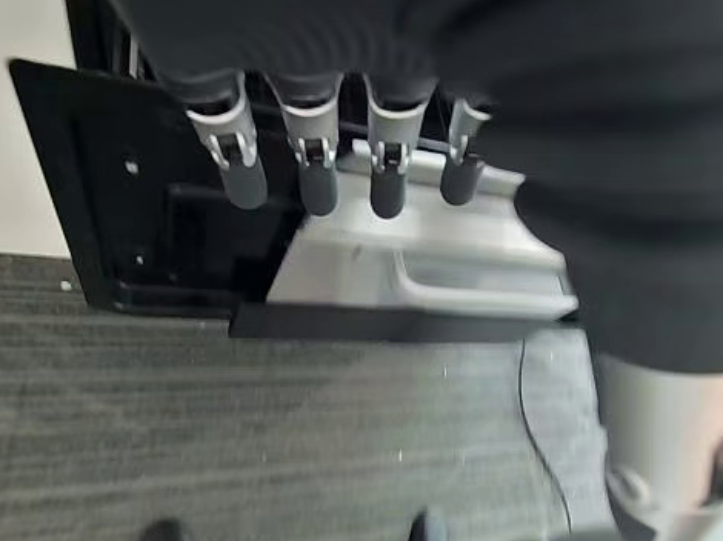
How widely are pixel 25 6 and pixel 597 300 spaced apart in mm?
473

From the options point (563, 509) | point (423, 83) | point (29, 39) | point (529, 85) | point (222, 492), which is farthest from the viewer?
point (563, 509)

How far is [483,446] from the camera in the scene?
84.0cm

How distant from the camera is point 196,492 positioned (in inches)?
25.67

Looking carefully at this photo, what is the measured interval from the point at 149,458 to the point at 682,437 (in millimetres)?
721

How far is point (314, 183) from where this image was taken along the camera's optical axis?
0.165 metres

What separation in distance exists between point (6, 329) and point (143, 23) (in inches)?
29.71

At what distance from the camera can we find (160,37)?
0.246ft

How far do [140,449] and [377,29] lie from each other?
719 millimetres

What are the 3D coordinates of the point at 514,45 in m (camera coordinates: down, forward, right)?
(-0.025, 0.055, 0.017)

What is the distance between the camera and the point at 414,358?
0.872m

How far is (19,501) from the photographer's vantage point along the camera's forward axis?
586mm

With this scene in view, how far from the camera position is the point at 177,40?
7.5 cm

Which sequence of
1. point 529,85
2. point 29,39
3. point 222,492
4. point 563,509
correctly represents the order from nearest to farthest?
1. point 529,85
2. point 29,39
3. point 222,492
4. point 563,509

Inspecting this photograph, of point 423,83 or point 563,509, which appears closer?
point 423,83

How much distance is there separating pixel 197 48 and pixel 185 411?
27.68 inches

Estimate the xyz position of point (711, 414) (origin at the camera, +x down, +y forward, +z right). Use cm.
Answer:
(1.8, 5.7, 4.5)

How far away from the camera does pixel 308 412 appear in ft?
2.479

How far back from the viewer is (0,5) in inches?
15.06

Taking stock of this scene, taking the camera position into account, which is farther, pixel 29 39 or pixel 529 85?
pixel 29 39

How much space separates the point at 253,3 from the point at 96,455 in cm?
71.9

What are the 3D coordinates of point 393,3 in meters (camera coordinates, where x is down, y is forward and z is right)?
(-0.032, 0.061, 0.004)

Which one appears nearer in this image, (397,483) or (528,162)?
(528,162)
